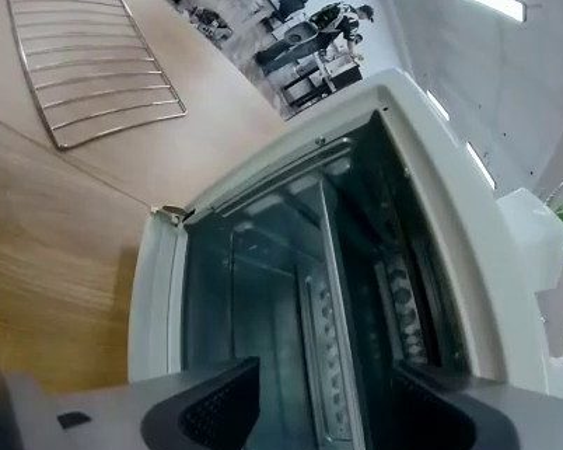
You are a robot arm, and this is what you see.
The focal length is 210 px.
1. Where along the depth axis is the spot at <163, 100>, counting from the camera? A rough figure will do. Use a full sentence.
The z-distance from the camera to the spot at <163, 100> is 30 centimeters.
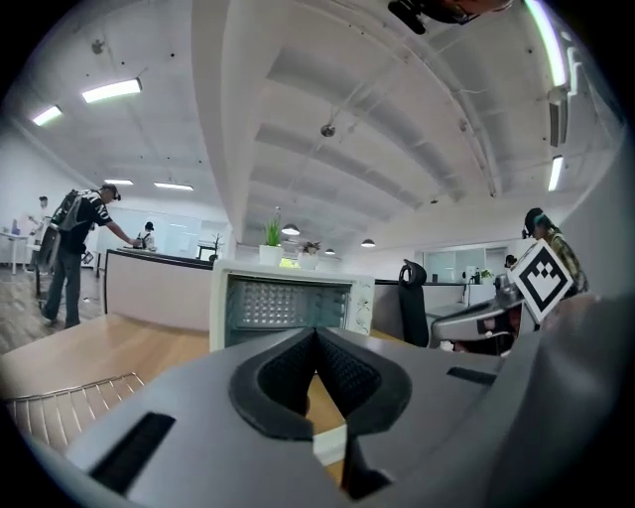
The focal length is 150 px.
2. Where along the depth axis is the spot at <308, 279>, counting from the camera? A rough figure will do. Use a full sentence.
The z-distance from the camera to the spot at <308, 279> is 34 centimeters.
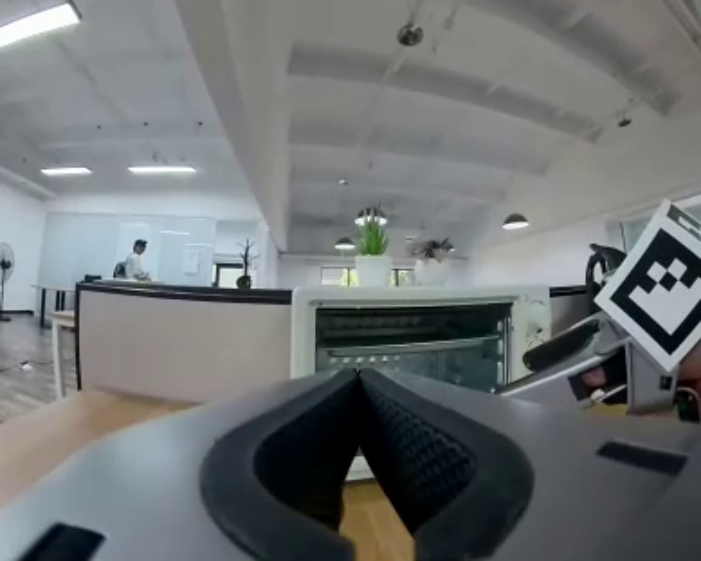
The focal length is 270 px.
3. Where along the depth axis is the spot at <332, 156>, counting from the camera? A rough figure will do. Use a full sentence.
The z-distance from the camera to the spot at <332, 156> is 457 centimeters.
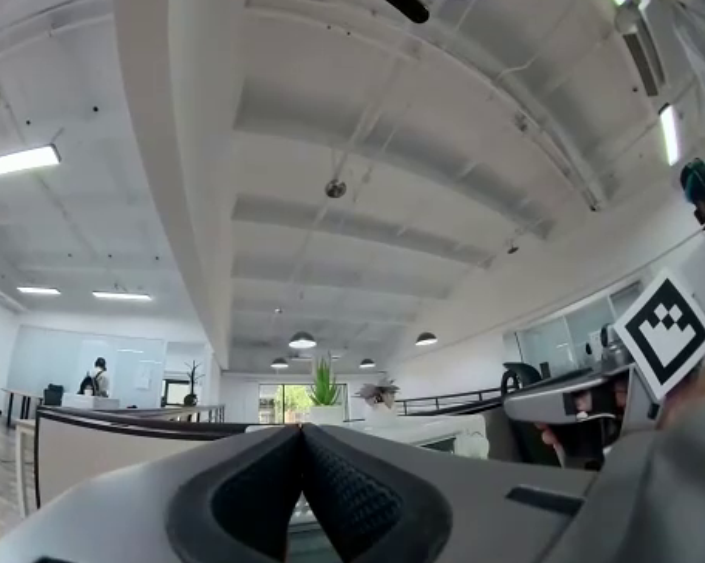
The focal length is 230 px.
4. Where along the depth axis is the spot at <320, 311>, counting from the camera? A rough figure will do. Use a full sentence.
The z-distance from the camera to the spot at <320, 311> is 588 centimeters.
